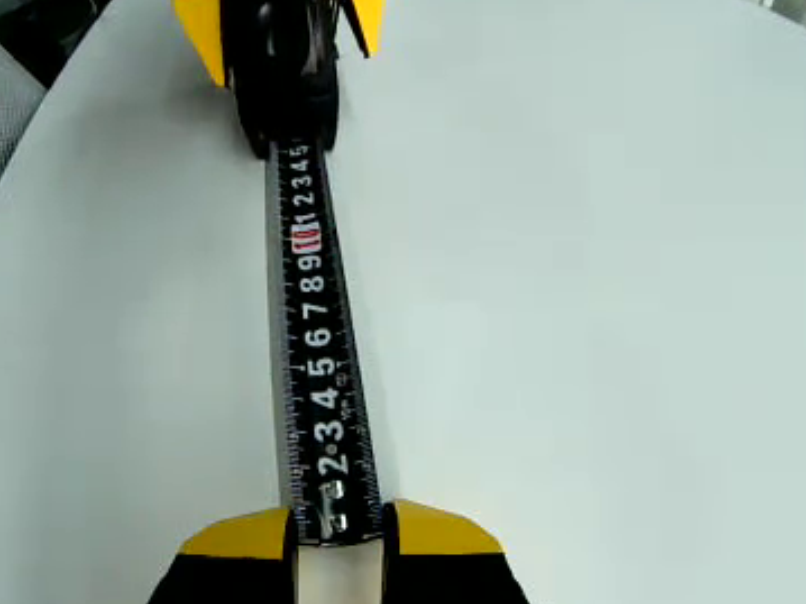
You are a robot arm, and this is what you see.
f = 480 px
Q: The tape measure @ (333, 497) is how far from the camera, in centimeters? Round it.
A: 12 centimeters
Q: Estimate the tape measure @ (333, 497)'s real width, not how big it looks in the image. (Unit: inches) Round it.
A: 1 inch
